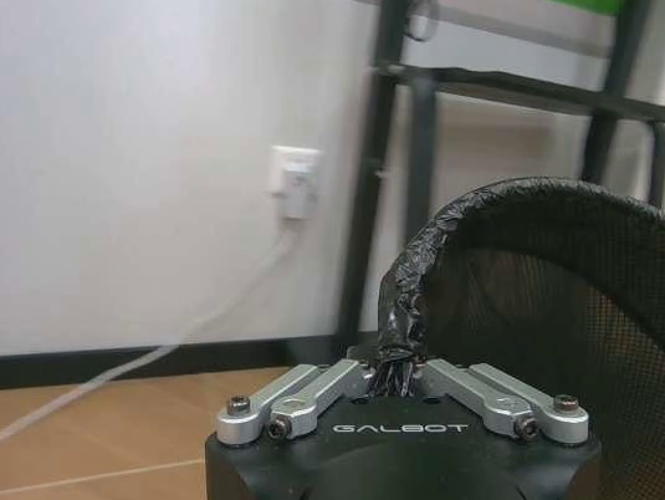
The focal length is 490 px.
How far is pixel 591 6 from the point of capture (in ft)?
3.20

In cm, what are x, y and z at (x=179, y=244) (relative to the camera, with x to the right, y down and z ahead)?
(-26.0, -1.0, 84.9)

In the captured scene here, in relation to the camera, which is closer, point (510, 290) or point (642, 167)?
point (510, 290)

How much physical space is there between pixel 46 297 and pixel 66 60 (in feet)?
1.21

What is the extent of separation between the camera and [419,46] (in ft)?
2.88

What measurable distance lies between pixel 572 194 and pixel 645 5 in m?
0.90

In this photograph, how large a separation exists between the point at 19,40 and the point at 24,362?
0.49m

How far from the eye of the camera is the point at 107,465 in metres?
0.69

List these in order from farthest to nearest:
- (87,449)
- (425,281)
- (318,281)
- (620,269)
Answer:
1. (318,281)
2. (87,449)
3. (620,269)
4. (425,281)

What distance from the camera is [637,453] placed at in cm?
25.5

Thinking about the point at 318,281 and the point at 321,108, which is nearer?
the point at 321,108

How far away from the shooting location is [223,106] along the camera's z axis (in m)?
0.80

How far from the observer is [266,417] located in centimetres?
14.2

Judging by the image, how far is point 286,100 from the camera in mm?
830

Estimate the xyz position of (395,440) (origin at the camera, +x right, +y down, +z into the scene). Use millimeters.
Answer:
(17, 49, 126)

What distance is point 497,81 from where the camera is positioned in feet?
2.01

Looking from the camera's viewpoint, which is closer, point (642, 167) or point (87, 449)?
point (87, 449)

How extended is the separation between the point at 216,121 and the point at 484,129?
0.53 m

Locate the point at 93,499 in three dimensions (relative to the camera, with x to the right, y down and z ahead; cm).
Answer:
(-30.4, 31.8, 64.2)

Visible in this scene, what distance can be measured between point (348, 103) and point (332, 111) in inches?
1.31

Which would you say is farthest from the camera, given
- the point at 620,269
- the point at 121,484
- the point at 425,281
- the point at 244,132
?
the point at 244,132

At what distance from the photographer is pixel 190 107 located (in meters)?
0.78

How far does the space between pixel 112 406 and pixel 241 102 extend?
53.8 cm
